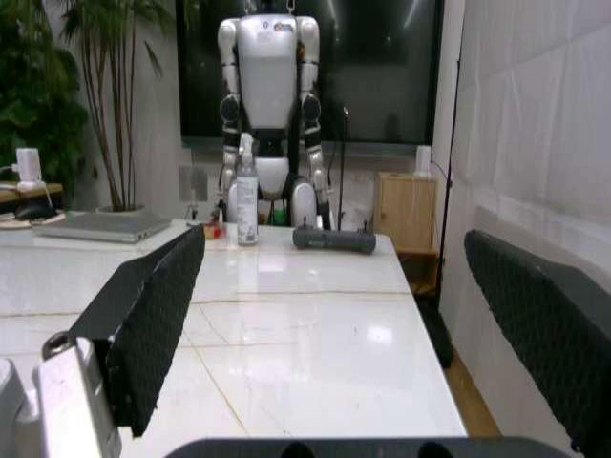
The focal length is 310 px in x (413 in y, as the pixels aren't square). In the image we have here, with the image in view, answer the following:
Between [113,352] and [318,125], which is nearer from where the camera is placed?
[113,352]

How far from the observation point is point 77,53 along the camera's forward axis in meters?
2.650

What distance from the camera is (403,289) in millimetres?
612

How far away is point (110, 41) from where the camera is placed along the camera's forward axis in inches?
95.00

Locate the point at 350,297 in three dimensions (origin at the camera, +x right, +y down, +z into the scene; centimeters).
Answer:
(8.9, 9.4, 57.8)

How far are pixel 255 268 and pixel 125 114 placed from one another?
2.601 metres

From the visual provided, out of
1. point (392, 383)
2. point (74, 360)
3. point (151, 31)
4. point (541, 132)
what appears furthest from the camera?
point (151, 31)

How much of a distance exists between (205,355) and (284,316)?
14.0cm

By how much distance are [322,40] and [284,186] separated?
143.8 cm

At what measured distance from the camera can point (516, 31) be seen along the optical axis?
1263mm

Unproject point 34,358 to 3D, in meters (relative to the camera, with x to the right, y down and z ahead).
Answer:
(-0.350, 0.126, 0.399)

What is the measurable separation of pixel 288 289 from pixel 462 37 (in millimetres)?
1844

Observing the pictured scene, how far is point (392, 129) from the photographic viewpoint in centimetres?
227.2

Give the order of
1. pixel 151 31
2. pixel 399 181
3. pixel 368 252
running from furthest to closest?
pixel 151 31 > pixel 399 181 > pixel 368 252

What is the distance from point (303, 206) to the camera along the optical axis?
1131mm

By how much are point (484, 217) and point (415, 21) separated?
1215mm

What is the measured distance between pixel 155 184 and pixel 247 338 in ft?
8.906

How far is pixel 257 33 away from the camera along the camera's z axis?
1.022 meters

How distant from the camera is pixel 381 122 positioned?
2.275m

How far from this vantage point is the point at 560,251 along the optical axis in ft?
3.201

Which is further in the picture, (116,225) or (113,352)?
(116,225)

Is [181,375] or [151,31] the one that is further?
[151,31]

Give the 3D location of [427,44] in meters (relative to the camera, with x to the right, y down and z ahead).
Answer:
(0.867, -0.971, 2.149)
